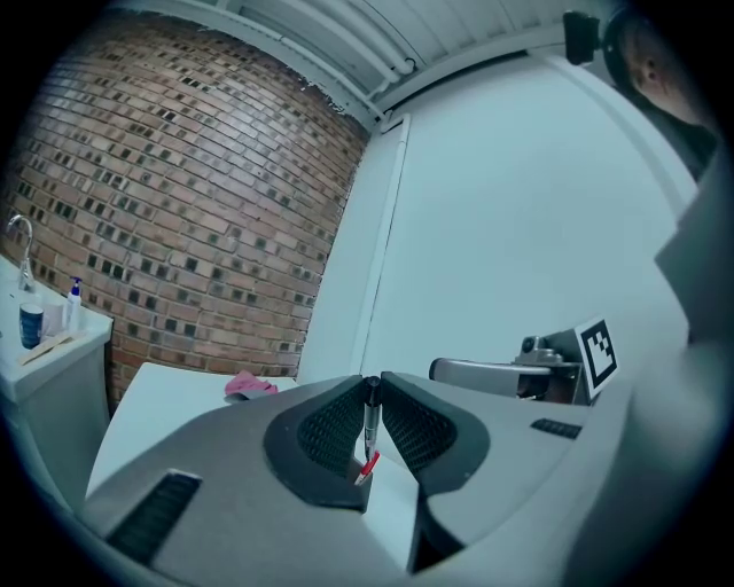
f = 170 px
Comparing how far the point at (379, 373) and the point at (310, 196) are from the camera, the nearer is the point at (379, 373).
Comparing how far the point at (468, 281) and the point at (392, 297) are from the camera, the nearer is the point at (468, 281).
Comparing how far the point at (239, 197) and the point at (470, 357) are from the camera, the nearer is the point at (470, 357).
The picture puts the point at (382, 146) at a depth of 0.917m.
